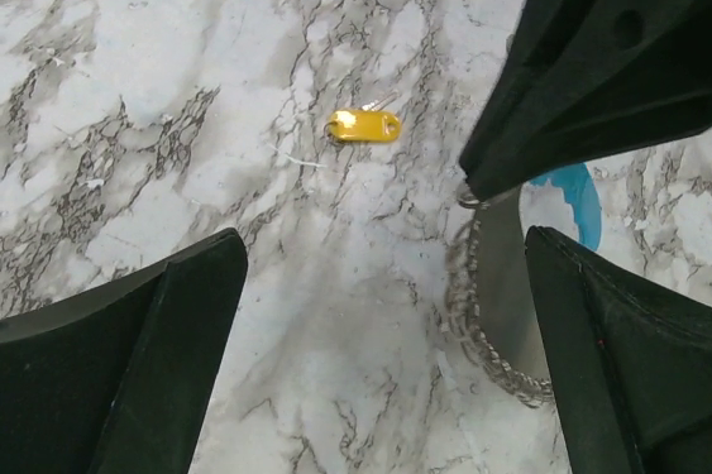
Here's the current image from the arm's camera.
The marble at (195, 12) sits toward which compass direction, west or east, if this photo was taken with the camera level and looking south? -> East.
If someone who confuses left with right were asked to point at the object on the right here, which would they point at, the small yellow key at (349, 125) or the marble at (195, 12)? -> The marble.
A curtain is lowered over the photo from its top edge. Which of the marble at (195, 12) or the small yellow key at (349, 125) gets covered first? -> The marble.
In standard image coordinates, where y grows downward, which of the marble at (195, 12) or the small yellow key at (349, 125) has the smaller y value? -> The marble.
